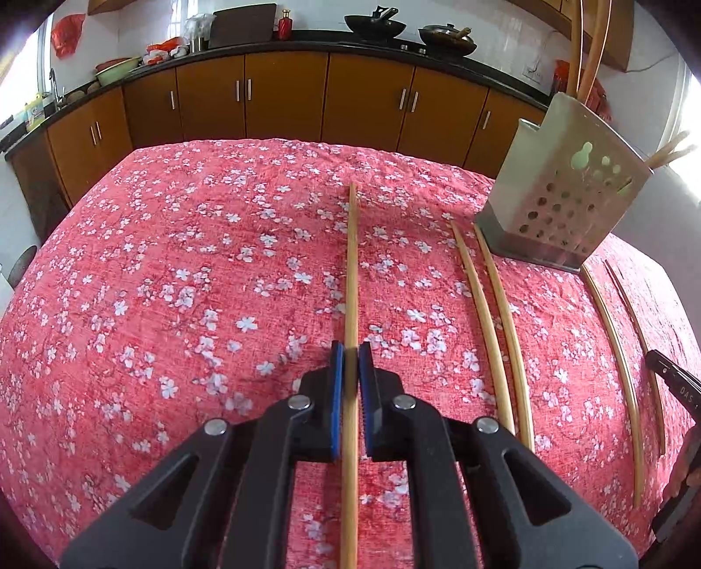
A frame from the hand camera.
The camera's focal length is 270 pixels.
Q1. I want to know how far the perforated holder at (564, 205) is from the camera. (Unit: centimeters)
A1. About 15.4 centimeters.

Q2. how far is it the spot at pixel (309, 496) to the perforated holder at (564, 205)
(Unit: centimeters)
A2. About 24.9 centimeters.

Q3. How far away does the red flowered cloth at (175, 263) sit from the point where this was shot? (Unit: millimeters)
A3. About 153 millimeters.

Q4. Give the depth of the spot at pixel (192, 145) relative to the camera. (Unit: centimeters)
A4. About 26.7 centimeters.

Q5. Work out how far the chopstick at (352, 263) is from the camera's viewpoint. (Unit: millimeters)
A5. About 169 millimeters.

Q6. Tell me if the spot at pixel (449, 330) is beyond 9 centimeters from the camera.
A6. Yes.

